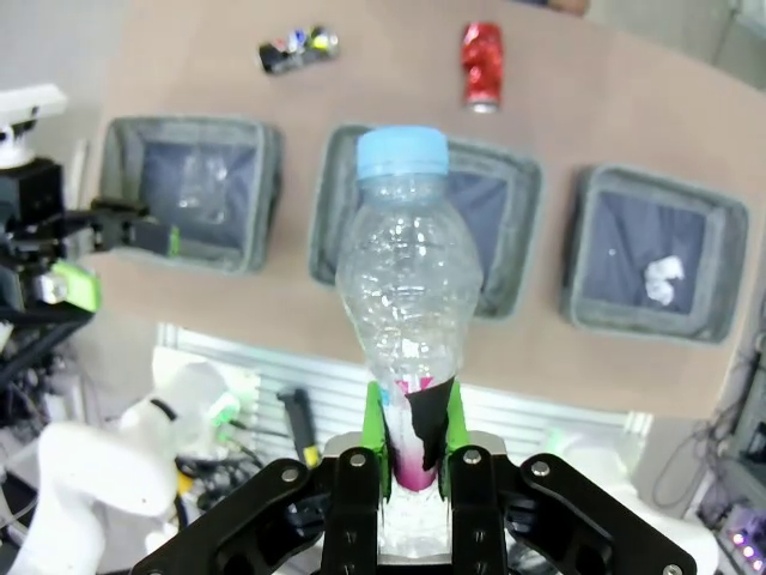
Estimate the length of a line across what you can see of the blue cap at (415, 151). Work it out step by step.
True size ≈ 3.0 cm
Edges: (357, 153), (448, 151)
Size in pixels = sqrt((448 - 357)^2 + (153 - 151)^2) = 91 px
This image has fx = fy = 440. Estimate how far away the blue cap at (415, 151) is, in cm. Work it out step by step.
Depth = focal length * true size / size in pixels = 440 * 3.0 / 91 = 14.5 cm
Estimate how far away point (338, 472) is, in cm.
11.3
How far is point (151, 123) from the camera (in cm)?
61.5
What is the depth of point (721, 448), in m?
1.461
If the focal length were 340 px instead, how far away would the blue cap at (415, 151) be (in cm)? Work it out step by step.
Depth = focal length * true size / size in pixels = 340 * 3.0 / 91 = 11.2 cm
